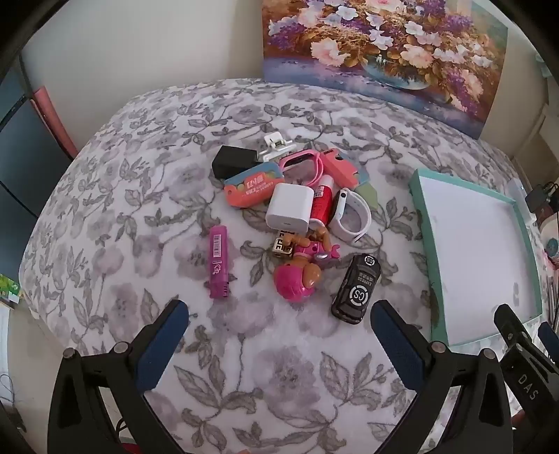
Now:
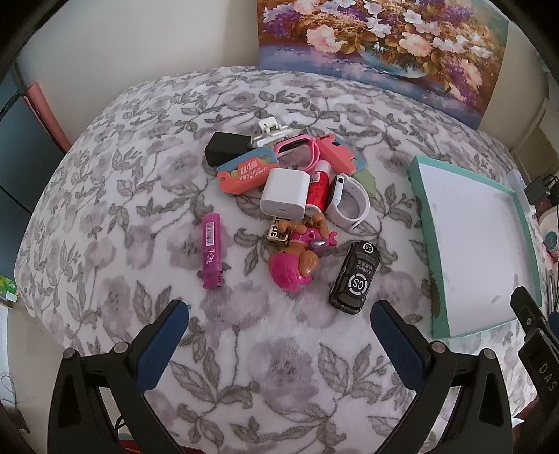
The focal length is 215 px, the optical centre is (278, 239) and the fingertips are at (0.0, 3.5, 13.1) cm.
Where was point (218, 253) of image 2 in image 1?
[224, 264]
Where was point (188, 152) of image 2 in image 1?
[196, 164]
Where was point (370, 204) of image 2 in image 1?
[372, 218]
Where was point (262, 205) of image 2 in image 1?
[267, 219]
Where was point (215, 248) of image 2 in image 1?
[221, 259]
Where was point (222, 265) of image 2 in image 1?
[229, 276]
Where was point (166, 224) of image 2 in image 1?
[173, 235]
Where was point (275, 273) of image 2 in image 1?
[279, 284]
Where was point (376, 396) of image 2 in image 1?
[376, 403]
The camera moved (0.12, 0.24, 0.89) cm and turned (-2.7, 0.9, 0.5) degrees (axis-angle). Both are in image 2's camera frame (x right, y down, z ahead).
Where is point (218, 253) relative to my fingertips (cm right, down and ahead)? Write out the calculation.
Match in image 1: (224, 264)
Lens distortion: small
With the camera's turn undone = (224, 264) rotated by (2.7, -0.9, -0.5) degrees = (221, 254)
Parallax in x = 221 - 218 = 3 px, too small to triangulate
Estimated depth ~ 20.8 cm
Right of the camera ~ -6.0 cm
Down from the camera ~ 1.3 cm
From the fingertips = (right, down, depth) - fingertips = (-6.0, 1.3, 20.8) - (0.0, 3.5, 13.1) = (-6.0, -2.2, 7.7) cm
Would closing now pinch that exact spot? no
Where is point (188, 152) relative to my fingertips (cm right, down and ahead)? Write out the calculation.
Match in image 1: (196, 164)
Lens distortion: too large to triangulate
Estimated depth ~ 27.9 cm
Right of the camera ~ -13.2 cm
Down from the camera ~ -12.9 cm
From the fingertips = (right, down, depth) - fingertips = (-13.2, -12.9, 27.9) - (0.0, 3.5, 13.1) = (-13.2, -16.4, 14.8) cm
Would closing now pinch that exact spot? no
